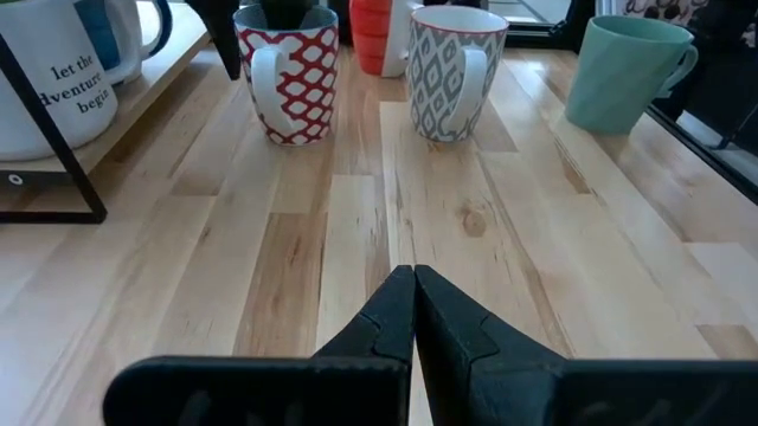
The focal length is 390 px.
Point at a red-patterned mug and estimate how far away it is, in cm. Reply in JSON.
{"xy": [288, 55], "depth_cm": 28.7}
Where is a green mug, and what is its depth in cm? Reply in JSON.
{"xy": [633, 65], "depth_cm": 34.9}
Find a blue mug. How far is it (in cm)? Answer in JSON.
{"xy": [122, 51], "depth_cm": 30.5}
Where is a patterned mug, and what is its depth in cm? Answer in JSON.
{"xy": [454, 46], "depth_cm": 30.5}
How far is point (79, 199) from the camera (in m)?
0.282
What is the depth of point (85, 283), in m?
0.230
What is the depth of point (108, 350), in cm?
19.9
